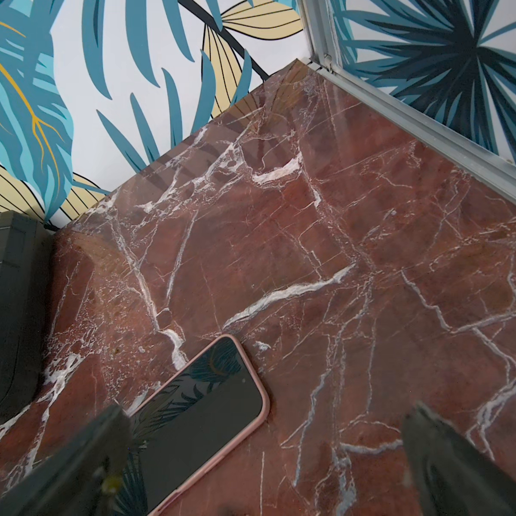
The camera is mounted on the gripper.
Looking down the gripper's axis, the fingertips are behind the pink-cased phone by 7.5 cm.
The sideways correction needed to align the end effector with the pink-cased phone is 0.8 cm to the left.
